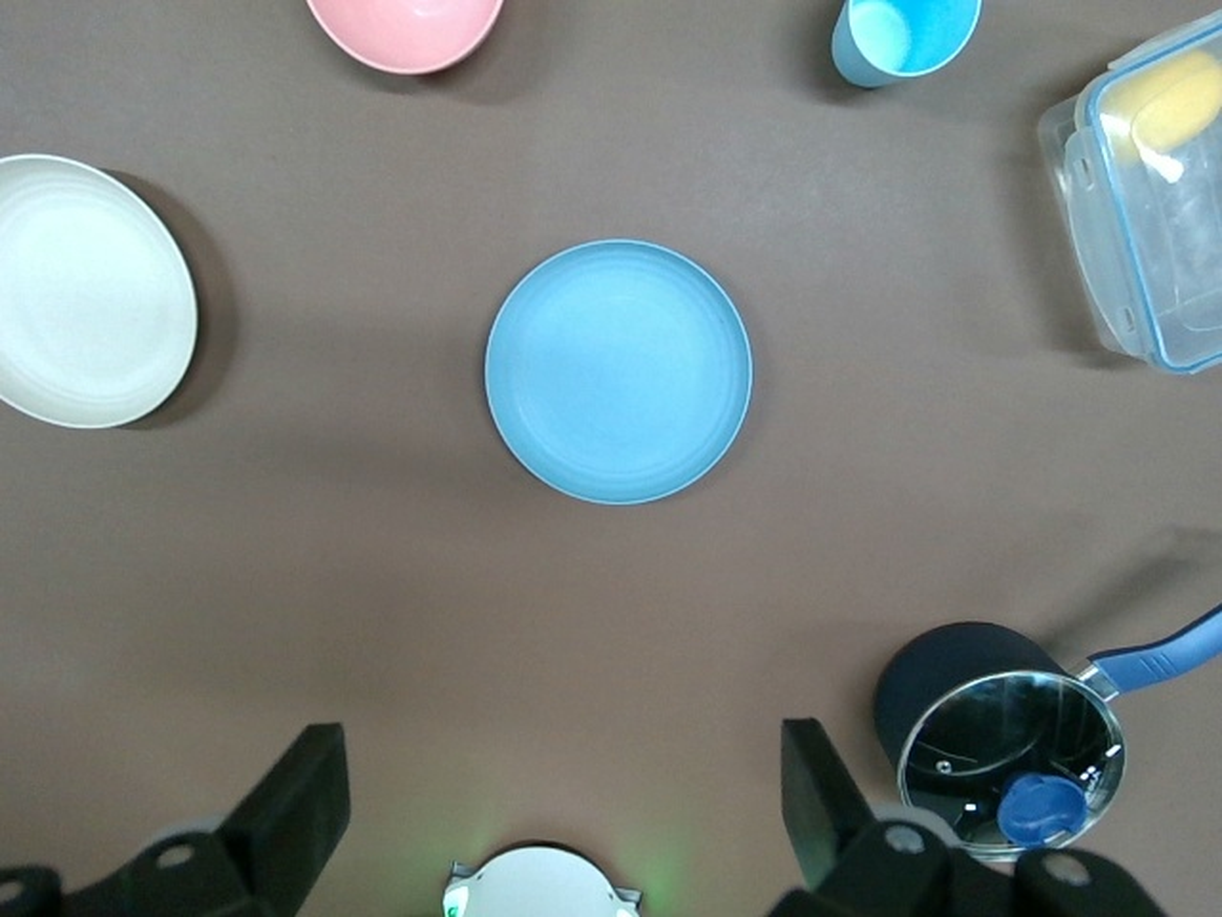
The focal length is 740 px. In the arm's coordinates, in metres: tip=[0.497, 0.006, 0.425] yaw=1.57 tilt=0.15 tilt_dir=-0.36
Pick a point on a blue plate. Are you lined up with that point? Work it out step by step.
Blue plate: pixel (617, 373)
Where the gripper would land: (625, 397)
Offset right in the picture ≈ -0.006 m
Offset up in the picture ≈ 0.019 m
Picture right, in the arm's axes = (cos(yaw), sin(yaw)) = (cos(1.57), sin(1.57)) = (0.001, 1.000)
Picture up, in the arm's axes = (-sin(yaw), cos(yaw)) = (-1.000, 0.001)
Move = offset right × picture right + offset up × picture up = -0.006 × (0.001, 1.000) + 0.019 × (-1.000, 0.001) = (-0.019, -0.006) m
New position = tip + move = (0.497, 0.006) + (-0.019, -0.006) = (0.478, 0.000) m
Distance to move = √((-0.019)² + (-0.006)²) = 0.01992 m
Lined up (within 0.02 m)? 0.01992 < 0.02, so yes
